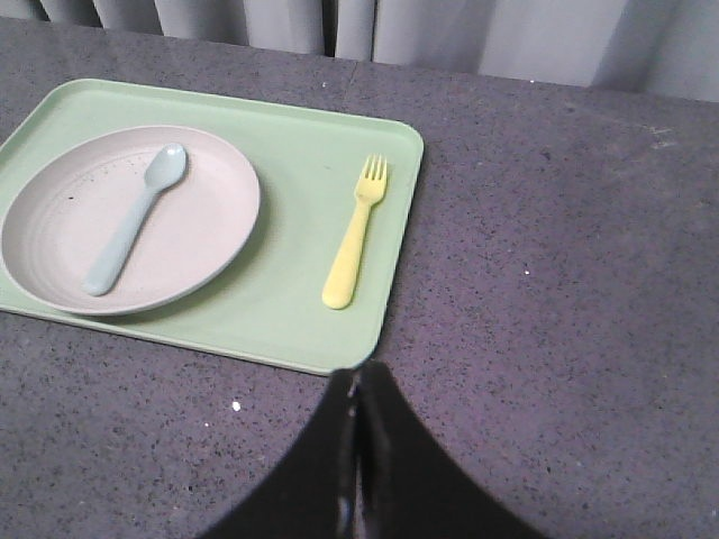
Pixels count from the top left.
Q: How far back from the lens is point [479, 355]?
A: Point [479, 355] appears at a camera distance of 38.9cm.
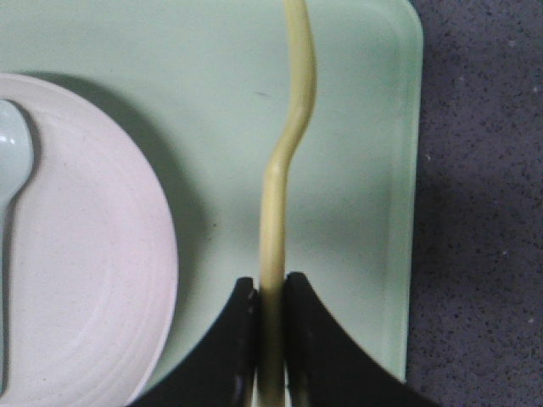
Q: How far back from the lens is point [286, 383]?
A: Point [286, 383] appears at a camera distance of 9.8cm.
